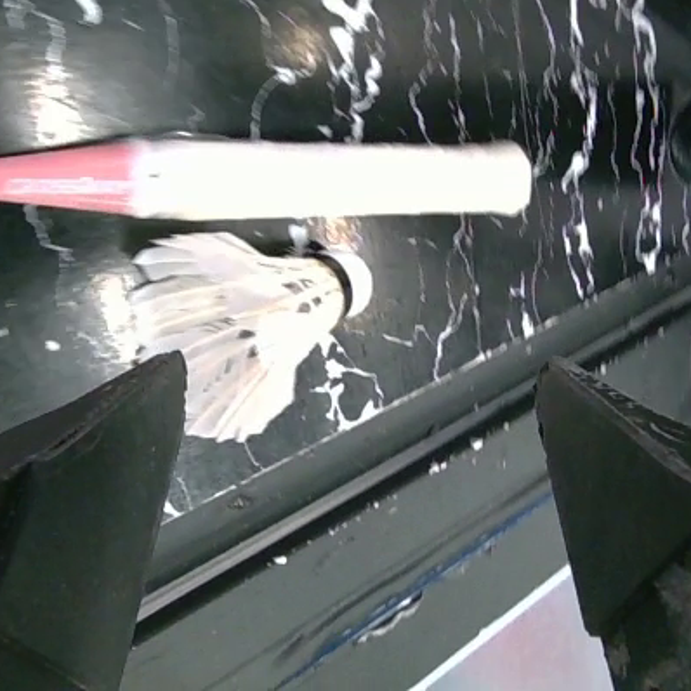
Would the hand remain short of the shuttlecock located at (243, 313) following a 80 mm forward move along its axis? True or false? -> False.
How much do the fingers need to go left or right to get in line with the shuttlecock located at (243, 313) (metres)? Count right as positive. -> -0.036
